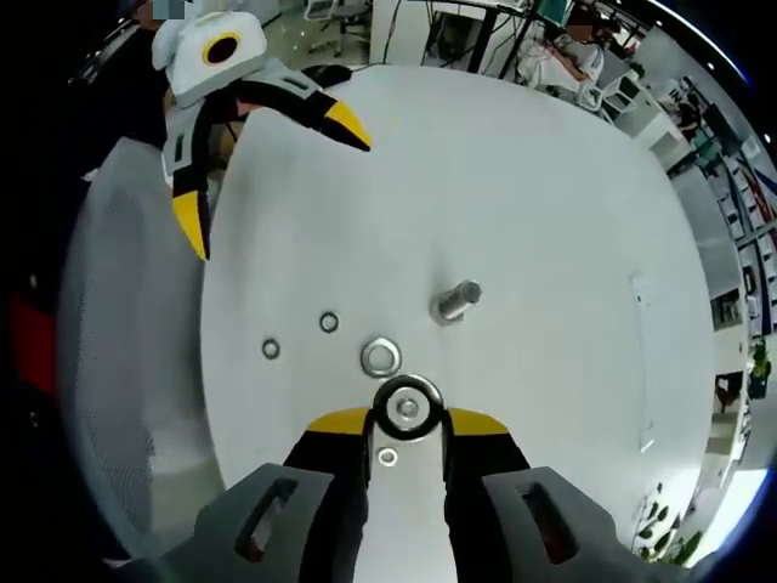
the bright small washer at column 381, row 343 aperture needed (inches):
1.4
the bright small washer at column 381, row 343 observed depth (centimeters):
22.3
